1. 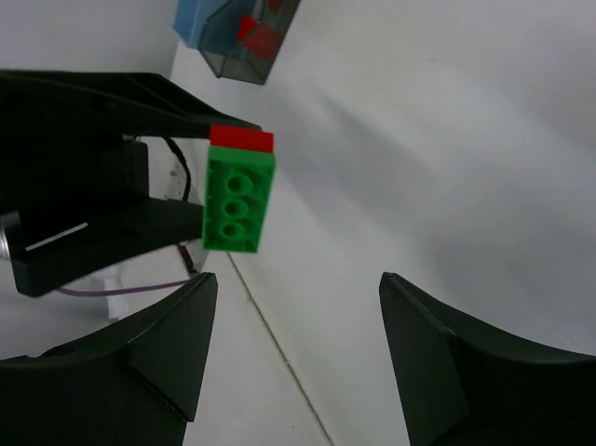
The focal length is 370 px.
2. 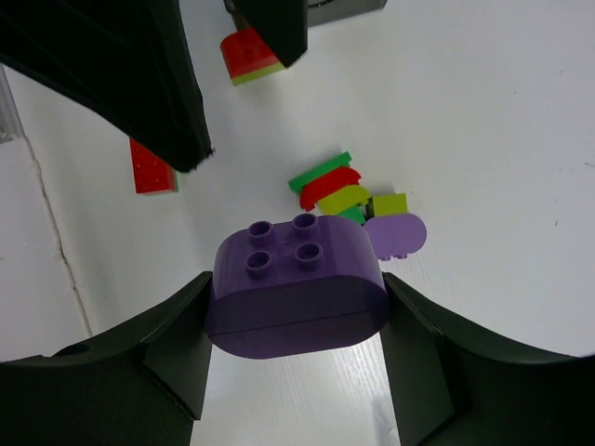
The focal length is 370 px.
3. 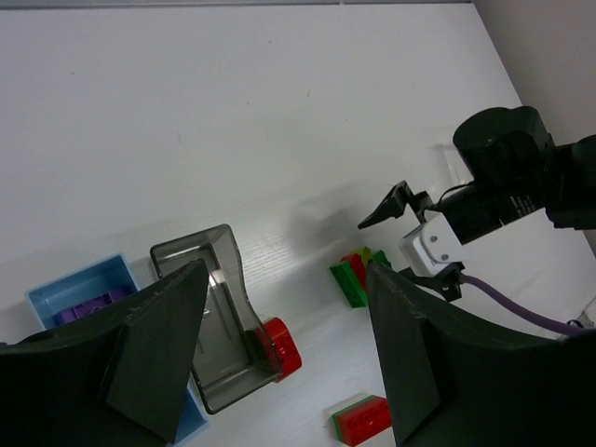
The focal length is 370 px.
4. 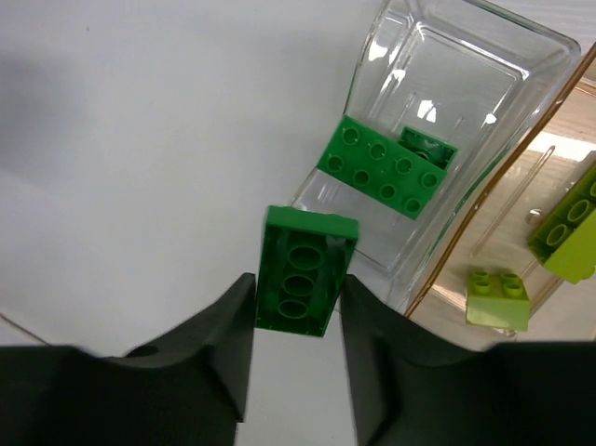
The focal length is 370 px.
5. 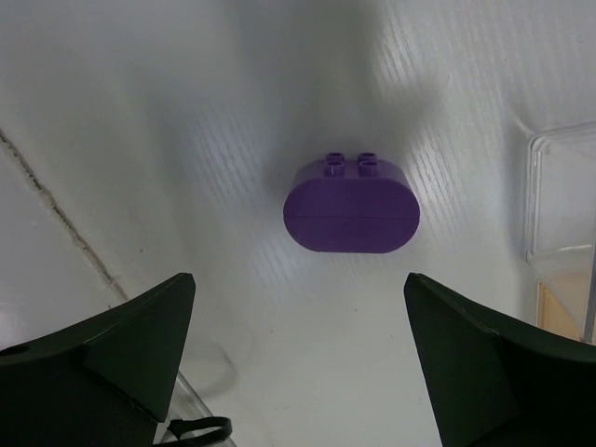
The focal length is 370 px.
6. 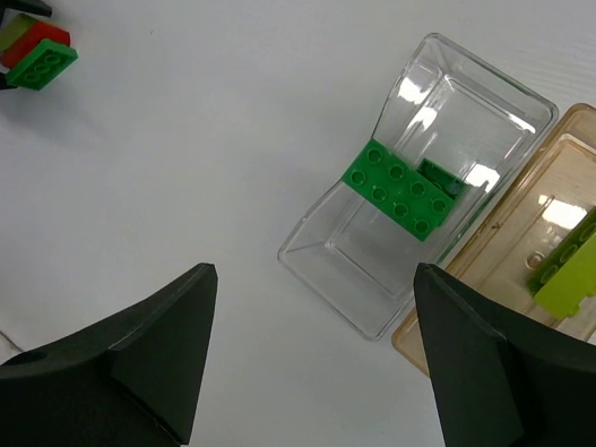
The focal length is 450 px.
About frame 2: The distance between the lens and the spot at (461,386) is 7.1 cm.
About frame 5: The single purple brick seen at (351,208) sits 16.2 cm from the camera.
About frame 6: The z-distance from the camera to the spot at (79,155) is 43.8 cm.
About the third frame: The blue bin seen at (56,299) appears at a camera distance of 33.7 cm.
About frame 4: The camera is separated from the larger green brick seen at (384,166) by 19.5 cm.
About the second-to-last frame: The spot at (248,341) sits 24.9 cm from the camera.
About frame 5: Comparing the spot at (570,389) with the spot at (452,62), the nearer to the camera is the spot at (570,389).
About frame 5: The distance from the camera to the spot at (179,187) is 20.3 cm.
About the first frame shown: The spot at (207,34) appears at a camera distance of 45.0 cm.
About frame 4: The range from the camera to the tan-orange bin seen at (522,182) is 21.1 cm.
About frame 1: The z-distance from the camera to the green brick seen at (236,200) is 18.7 cm.
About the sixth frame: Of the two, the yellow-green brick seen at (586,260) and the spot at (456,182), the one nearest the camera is the yellow-green brick seen at (586,260).
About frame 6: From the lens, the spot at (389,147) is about 30.7 cm away.
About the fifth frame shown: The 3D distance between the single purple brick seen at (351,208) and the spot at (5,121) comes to 19.2 cm.
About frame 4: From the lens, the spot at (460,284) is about 24.0 cm away.
